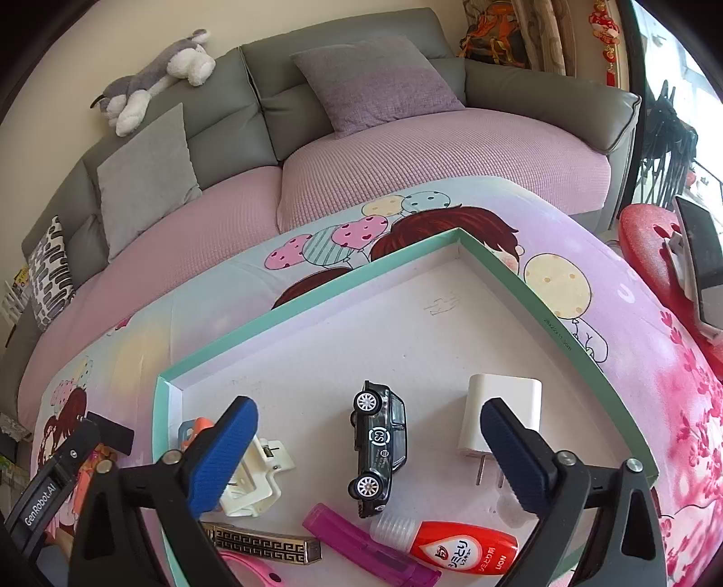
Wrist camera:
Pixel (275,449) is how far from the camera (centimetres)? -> Somewhere near 15.6 cm.
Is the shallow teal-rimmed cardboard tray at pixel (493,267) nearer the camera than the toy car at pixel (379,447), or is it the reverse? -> The nearer one is the toy car.
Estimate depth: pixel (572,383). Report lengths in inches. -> 5.4 in, roughly.
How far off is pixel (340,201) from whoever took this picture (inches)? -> 15.8 in.
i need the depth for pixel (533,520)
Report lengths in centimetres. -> It's about 10.0 cm away.
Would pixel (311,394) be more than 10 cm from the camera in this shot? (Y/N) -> Y
